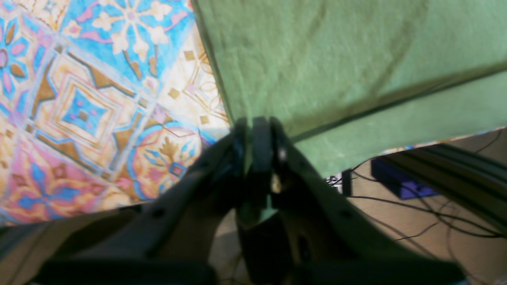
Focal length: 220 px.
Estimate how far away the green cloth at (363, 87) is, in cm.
19.3
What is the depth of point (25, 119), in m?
0.181
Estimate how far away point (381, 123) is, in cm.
19.1
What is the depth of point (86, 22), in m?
0.164
